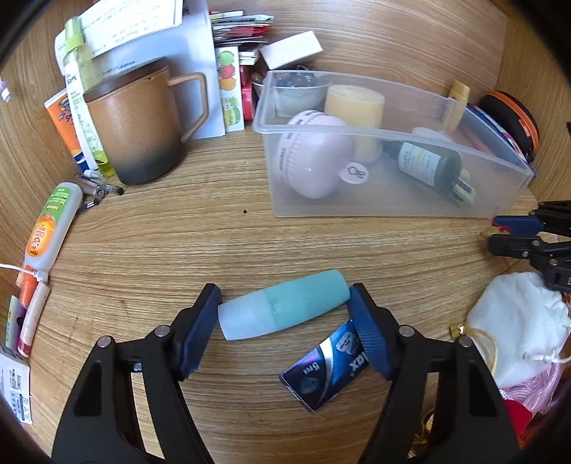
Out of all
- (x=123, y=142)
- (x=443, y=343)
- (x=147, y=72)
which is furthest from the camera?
(x=123, y=142)

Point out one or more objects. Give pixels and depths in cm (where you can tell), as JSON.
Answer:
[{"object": "yellow candle", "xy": [357, 115], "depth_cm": 15.6}, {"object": "blue battery pack", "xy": [328, 368], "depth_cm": 9.2}, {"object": "dark green bottle", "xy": [428, 163], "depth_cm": 11.4}, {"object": "clear plastic bin", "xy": [392, 132]}, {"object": "pink round timer", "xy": [311, 154], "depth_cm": 11.3}, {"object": "teal tube-shaped bottle", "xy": [284, 308], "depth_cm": 10.4}]

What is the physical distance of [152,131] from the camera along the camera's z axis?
0.503 ft

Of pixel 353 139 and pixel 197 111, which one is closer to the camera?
pixel 353 139

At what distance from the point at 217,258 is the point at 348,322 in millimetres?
90

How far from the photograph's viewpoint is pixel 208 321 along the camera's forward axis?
9.2cm

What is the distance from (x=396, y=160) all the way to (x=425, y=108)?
19.6 cm

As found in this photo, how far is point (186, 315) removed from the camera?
0.276 ft

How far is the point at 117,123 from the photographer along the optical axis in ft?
0.416

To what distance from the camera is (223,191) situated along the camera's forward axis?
7.03 inches

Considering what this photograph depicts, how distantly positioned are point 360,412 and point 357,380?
19 millimetres

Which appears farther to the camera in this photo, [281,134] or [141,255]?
[141,255]

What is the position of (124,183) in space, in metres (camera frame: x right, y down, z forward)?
(-0.168, -0.050, 0.181)

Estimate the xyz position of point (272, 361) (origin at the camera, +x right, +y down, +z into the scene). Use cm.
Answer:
(-0.7, 6.8, 10.1)

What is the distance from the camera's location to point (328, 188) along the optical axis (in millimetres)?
136

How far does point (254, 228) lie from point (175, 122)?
0.450 feet

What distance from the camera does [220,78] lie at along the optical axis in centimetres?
18.9

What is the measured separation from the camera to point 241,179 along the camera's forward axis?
0.617 feet
